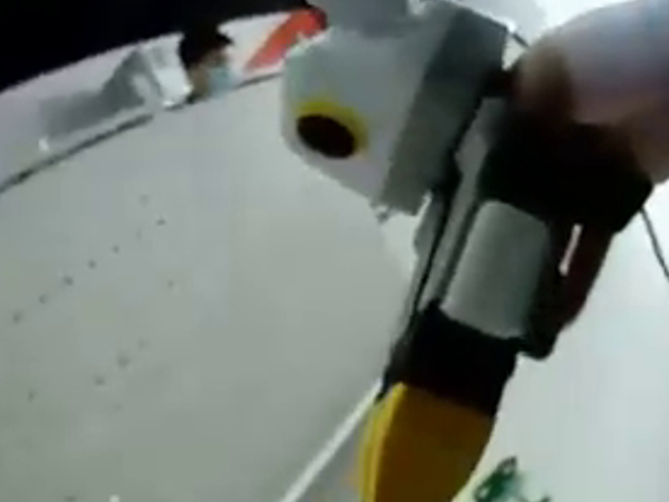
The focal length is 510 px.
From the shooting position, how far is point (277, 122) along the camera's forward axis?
571 millimetres

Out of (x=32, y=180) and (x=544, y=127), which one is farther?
(x=32, y=180)

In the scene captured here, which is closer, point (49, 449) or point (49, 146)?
point (49, 449)

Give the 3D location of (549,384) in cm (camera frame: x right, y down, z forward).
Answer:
(18.3, 10.8, 40.2)

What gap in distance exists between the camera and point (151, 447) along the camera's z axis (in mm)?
368

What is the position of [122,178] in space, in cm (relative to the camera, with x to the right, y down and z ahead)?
(-18.2, -7.0, 42.1)

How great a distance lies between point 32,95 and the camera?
2595mm

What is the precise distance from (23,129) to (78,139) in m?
0.490

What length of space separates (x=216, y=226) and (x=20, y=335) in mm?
207

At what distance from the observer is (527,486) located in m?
0.306

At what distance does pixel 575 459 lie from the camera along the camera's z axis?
0.995 feet

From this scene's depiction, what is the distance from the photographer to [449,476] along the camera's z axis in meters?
0.110

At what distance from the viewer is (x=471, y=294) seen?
0.116 meters

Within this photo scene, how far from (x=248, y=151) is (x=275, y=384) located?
0.239 metres

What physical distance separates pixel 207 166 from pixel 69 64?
3.038 m

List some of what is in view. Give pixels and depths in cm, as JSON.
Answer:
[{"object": "white perforated mounting plate", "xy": [64, 379], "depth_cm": 33.8}]

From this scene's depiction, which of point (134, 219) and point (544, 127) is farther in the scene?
point (134, 219)

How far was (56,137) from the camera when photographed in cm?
263.9
